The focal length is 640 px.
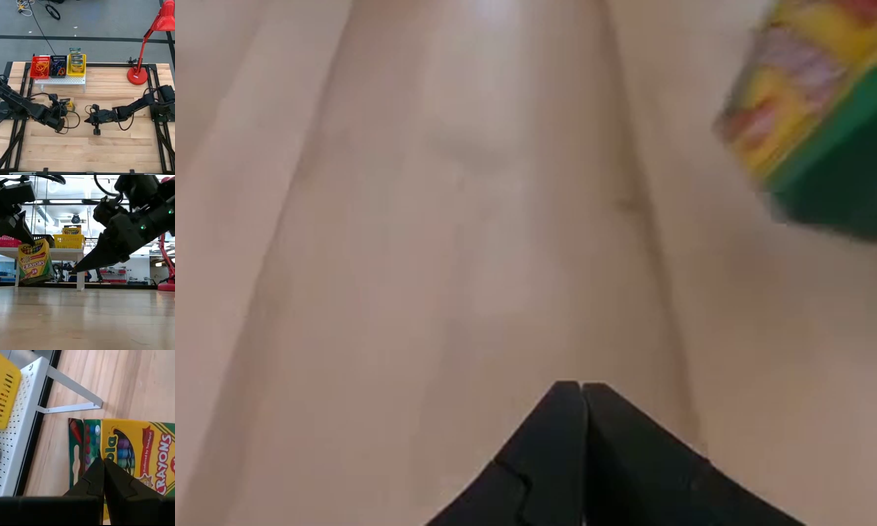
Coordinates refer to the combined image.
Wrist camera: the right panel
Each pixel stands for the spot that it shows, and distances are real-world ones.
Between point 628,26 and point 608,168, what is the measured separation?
0.11m

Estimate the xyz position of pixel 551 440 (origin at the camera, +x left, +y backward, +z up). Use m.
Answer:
(-0.003, -0.079, -0.023)

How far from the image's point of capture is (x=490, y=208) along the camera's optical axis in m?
0.24

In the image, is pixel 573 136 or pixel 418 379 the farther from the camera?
pixel 573 136

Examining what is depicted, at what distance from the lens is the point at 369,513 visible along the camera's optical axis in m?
0.16

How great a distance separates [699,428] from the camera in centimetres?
17.3

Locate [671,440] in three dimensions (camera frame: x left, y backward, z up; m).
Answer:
(-0.018, -0.079, -0.023)

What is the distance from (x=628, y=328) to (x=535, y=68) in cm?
15.7

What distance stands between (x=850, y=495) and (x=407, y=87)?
240 mm

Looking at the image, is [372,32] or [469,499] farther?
[372,32]

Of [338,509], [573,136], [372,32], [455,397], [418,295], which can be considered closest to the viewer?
[338,509]

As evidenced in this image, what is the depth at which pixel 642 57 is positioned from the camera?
306 millimetres

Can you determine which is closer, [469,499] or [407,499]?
[469,499]

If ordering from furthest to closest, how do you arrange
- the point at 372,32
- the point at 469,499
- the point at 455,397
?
1. the point at 372,32
2. the point at 455,397
3. the point at 469,499

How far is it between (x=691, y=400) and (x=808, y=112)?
0.270 ft

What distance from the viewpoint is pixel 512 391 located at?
18.4 cm

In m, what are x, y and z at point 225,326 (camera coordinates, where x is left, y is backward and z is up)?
(0.097, -0.205, -0.021)

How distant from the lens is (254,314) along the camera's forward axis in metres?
0.21

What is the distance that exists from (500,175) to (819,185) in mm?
125

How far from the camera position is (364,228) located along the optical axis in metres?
0.23

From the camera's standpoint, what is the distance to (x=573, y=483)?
68 mm

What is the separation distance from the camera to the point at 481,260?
22.1 cm

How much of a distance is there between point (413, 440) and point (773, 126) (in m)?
0.13
